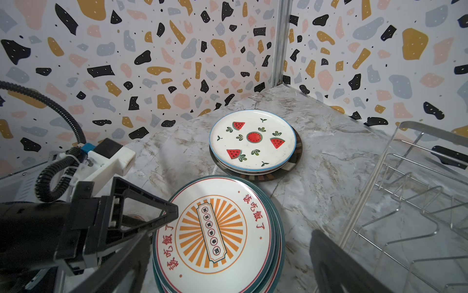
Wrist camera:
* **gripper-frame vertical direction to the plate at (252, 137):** down
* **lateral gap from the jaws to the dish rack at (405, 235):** right: 28.5 centimetres
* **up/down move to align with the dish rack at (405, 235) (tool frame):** down: 15.2 centimetres
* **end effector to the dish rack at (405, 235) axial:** 11.0 centimetres
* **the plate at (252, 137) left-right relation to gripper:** right
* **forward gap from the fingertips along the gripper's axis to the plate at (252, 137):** 31.0 centimetres
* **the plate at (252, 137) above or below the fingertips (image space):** above
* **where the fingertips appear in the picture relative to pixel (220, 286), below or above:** above
